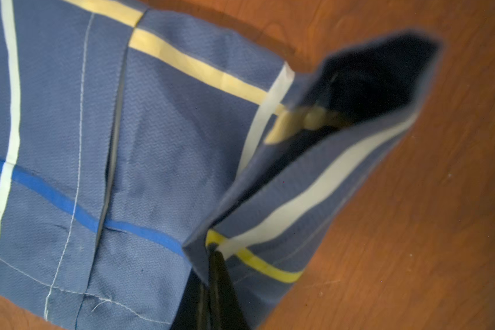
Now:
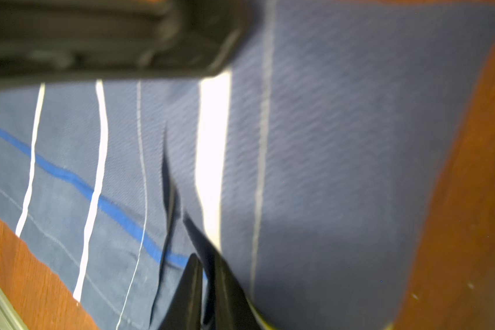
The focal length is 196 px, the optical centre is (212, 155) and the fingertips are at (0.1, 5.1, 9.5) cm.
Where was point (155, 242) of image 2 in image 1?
[90, 213]
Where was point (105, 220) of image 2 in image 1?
[24, 194]
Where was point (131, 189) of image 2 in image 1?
[59, 159]
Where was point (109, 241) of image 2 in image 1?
[31, 216]
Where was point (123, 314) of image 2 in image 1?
[54, 285]
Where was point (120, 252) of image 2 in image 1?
[47, 226]
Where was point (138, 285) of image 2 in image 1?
[71, 255]
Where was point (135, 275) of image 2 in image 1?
[67, 247]
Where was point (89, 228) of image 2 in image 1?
[0, 204]
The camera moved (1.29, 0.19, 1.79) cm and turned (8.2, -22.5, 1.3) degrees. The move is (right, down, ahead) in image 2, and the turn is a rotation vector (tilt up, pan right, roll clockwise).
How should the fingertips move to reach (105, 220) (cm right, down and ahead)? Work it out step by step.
Same point in image 1: (24, 194)
Lens distortion: small
Corrected for the turn = (24, 194) rotated by (-8.2, 22.5, -1.3) degrees = (133, 214)
Shift in x = 133 - 105 = 28 px
Pixels from centre = 133 - 212 = -79 px
Depth = (focal length · move right - pixels from centre · move ahead) / shift = (196 · 1.29 - (-79) · 1.79) / 28 = (252.84 - (-141.41)) / 28 = 394.25 / 28 = 14.1 cm
Right of the camera ≈ -7.7 cm
Down from the camera ≈ 4.4 cm
From the fingertips = (right, down, depth) - fingertips = (-7.7, 4.4, 14.1) - (0.1, 5.1, 9.5) = (-7.8, -0.7, 4.6) cm
Would the fingertips close on that exact spot? no
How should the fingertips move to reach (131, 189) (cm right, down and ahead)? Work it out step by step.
Same point in image 1: (59, 159)
Lens distortion: small
Corrected for the turn = (59, 159) rotated by (-8.2, 22.5, -1.3) degrees = (157, 186)
Shift in x = 157 - 131 = 26 px
Pixels from centre = 157 - 212 = -55 px
Depth = (focal length · move right - pixels from centre · move ahead) / shift = (196 · 1.29 - (-55) · 1.79) / 26 = (252.84 - (-98.45)) / 26 = 351.29 / 26 = 13.5 cm
Right of the camera = (x - centre x) · depth / focal length = (131 - 212) · 13.5 / 196 = -5.6 cm
Down from the camera = (y - centre y) · depth / focal length = (189 - 155) · 13.5 / 196 = 2.3 cm
From the fingertips = (right, down, depth) - fingertips = (-5.6, 2.3, 13.5) - (0.1, 5.1, 9.5) = (-5.7, -2.8, 4.0) cm
Would the fingertips close on that exact spot? no
